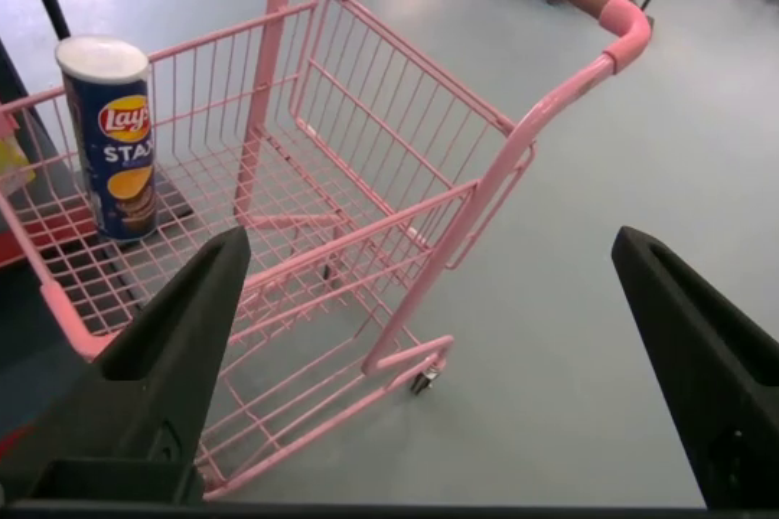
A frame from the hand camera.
the blue can at (x=104, y=137) span ... 8 in
